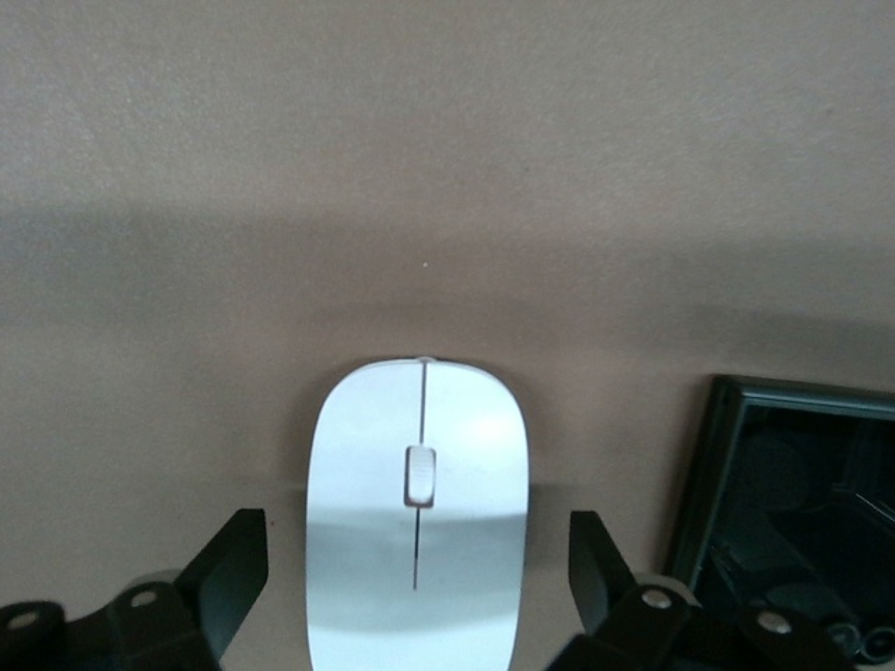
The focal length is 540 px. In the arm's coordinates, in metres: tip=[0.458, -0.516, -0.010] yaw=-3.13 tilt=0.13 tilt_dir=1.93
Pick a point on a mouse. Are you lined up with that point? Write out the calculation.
Mouse: at (417, 537)
Spot straight below the gripper: (417, 546)
Offset right in the picture: about 0.000 m
Offset up in the picture: about 0.021 m
Picture right, in the arm's axes = (cos(yaw), sin(yaw)) = (cos(-3.13), sin(-3.13)) = (-1.000, -0.012)
Picture up, in the arm's axes = (-sin(yaw), cos(yaw)) = (0.012, -1.000)
Move = offset right * picture right + offset up * picture up = 0.000 * (-1.000, -0.012) + 0.021 * (0.012, -1.000) = (0.000, -0.021) m
Goal = tip + move = (0.458, -0.516) + (0.000, -0.021) = (0.458, -0.537) m
Length of the move = sqrt(0.000^2 + (-0.021)^2) = 0.021 m
Lined up (within 0.02 m)? 0.021 >= 0.02, so no
